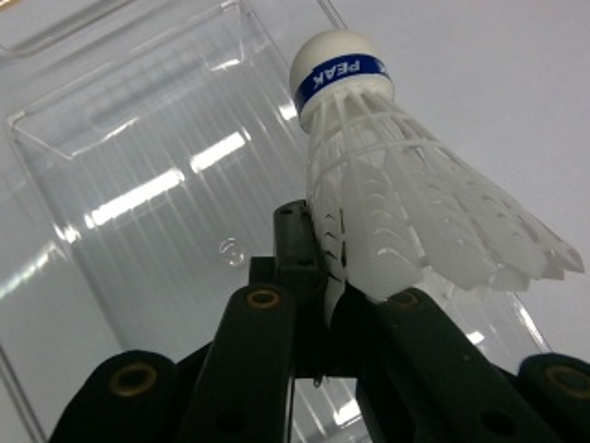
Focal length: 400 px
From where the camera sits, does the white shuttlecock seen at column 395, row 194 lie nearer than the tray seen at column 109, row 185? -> Yes
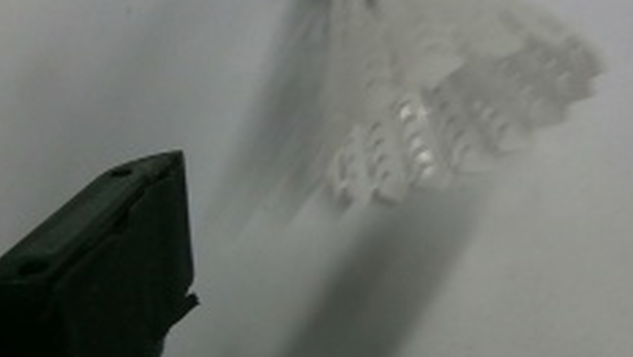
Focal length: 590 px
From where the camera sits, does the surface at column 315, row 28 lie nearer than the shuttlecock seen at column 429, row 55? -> No
